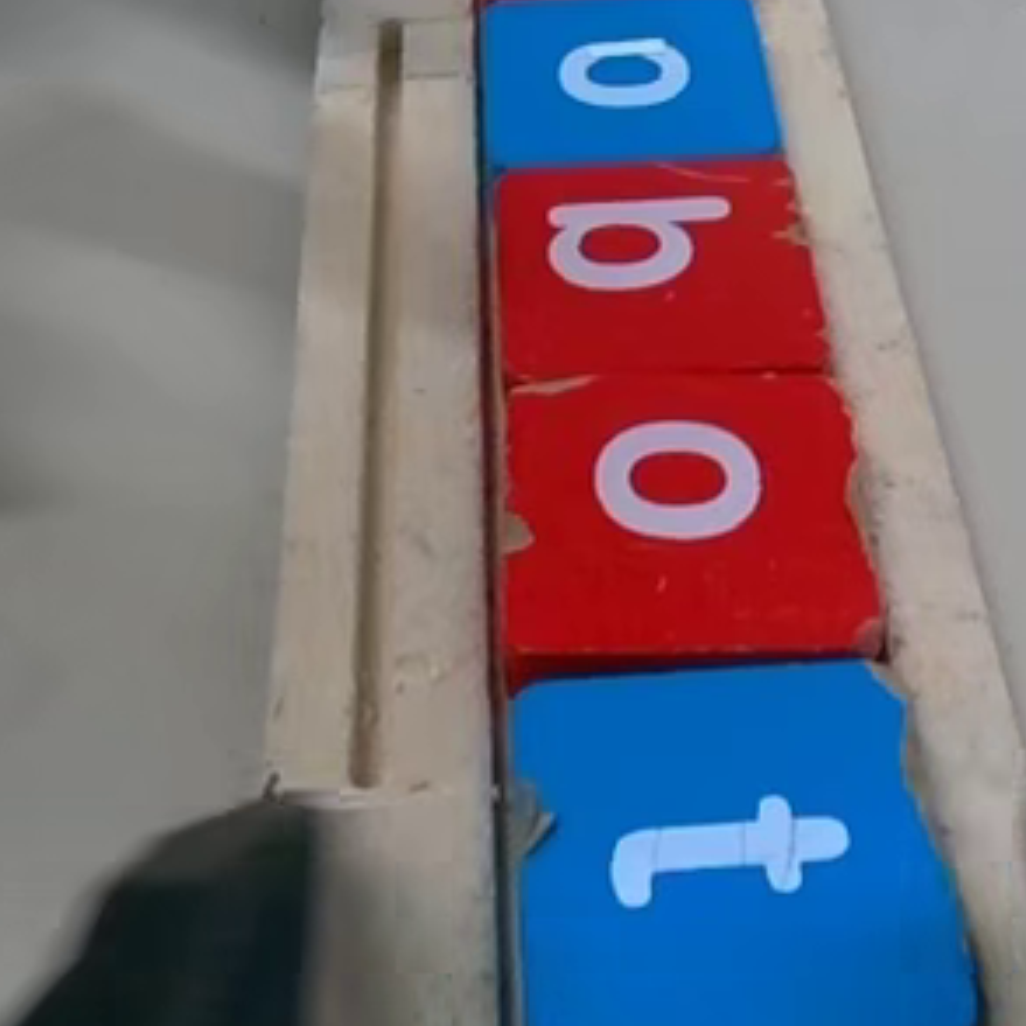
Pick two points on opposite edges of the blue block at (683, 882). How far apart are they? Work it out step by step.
Physical size ≈ 2.9 cm
Edges: (518, 895), (944, 864)
Apparent size = √((944 − 518)² + (895 − 864)²) = 427 px
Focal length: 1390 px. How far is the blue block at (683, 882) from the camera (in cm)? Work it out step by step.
Distance from the camera = focal length × physical size / apparent size = 1390 × 2.9 / 427 = 9.4 cm
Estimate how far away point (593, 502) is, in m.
0.11
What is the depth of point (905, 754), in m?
0.10
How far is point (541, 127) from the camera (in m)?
0.14
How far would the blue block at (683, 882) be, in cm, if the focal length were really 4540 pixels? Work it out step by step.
Distance from the camera = focal length × physical size / apparent size = 4540 × 2.9 / 427 = 30.8 cm
